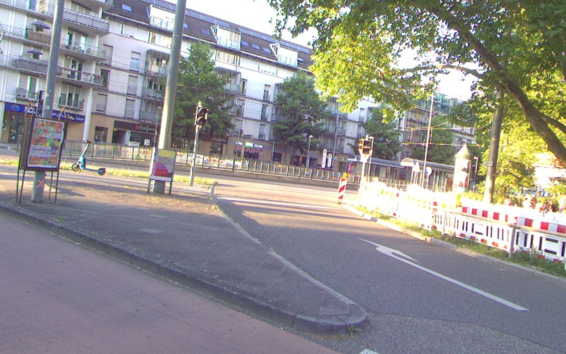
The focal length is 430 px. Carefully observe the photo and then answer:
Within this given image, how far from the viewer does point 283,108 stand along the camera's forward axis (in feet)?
189

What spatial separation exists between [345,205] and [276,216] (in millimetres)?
7754

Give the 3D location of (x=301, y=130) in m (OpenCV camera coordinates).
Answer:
(2.57, -6.05, 57.99)

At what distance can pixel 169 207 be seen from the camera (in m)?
10.5

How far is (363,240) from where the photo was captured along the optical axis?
33.2 feet

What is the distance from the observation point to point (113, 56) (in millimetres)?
51961

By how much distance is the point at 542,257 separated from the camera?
9.51 metres

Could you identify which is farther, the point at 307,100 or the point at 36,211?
the point at 307,100

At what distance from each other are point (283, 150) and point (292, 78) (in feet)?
34.2

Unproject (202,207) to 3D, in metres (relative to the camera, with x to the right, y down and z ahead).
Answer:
(-2.08, 0.77, 11.42)

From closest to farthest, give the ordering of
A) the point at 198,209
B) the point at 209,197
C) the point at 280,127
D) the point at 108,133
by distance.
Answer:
the point at 198,209
the point at 209,197
the point at 108,133
the point at 280,127

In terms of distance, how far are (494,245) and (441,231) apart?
5.23 feet

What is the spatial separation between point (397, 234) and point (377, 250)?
3.57 meters

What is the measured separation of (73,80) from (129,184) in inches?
1440

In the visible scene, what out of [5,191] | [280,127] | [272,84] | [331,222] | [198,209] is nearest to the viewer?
[5,191]

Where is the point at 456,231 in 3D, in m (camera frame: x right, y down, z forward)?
(5.04, 1.53, 12.17)

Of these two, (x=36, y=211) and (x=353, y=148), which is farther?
(x=353, y=148)

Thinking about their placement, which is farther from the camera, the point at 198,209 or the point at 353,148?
the point at 353,148

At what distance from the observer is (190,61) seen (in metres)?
50.7

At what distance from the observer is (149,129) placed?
54456 mm

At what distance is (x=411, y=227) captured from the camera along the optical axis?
540 inches

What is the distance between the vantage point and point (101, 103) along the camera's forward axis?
52.0 meters

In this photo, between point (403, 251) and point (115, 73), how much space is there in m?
50.0
